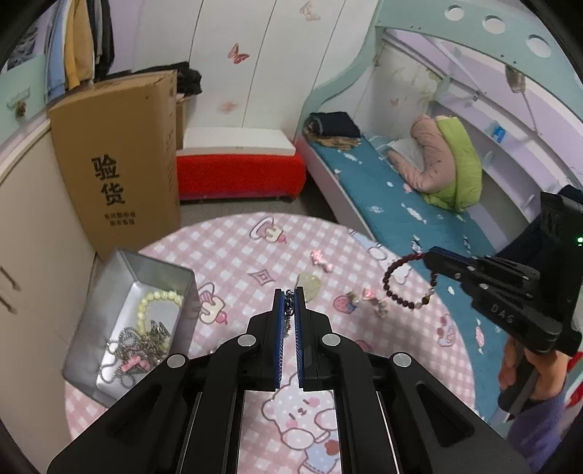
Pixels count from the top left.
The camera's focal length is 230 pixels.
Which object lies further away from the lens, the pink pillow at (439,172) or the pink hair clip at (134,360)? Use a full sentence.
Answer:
Of the two, the pink pillow at (439,172) and the pink hair clip at (134,360), the farther is the pink pillow.
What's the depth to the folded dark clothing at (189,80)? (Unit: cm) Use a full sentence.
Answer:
In camera coordinates, the folded dark clothing at (189,80) has a depth of 79.7 cm.
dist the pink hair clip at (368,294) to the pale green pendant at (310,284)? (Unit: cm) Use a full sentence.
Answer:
The distance separating the pink hair clip at (368,294) and the pale green pendant at (310,284) is roughly 8.8 cm.
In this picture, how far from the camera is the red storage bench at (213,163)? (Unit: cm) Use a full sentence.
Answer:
Along the camera's viewing axis, the red storage bench at (213,163) is 108.4 cm out.
